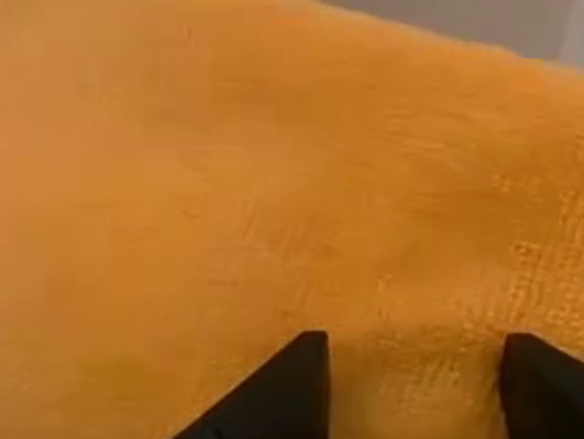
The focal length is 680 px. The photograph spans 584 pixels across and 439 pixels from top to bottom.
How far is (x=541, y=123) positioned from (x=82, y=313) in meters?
0.09

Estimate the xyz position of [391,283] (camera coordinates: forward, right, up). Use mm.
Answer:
(116, 17, -11)

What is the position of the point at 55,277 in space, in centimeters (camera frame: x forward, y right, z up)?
(13.1, -4.4, -1.1)

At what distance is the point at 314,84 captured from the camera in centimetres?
13.6

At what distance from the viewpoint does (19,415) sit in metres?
0.12

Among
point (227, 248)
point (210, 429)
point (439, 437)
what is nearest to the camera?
point (210, 429)

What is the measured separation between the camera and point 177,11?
0.15 metres

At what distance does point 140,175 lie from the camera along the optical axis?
137mm

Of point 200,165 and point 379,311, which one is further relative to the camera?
point 200,165

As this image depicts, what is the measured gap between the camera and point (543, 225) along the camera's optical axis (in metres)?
0.11

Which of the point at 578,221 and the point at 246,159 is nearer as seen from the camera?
the point at 578,221

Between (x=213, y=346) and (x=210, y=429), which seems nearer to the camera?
(x=210, y=429)

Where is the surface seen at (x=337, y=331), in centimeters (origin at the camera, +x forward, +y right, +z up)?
(11.5, 0.8, -1.9)

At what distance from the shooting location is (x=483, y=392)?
10.6 cm

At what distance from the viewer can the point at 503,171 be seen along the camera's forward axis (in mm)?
118

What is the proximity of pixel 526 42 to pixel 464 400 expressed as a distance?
0.07 metres

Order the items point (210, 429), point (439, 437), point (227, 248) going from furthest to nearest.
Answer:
point (227, 248) → point (439, 437) → point (210, 429)

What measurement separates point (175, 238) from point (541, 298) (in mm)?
67

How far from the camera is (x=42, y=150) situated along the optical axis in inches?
5.67

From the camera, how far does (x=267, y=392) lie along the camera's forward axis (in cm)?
8.7

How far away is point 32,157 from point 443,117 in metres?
0.08

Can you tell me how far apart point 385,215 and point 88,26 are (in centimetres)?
7.9
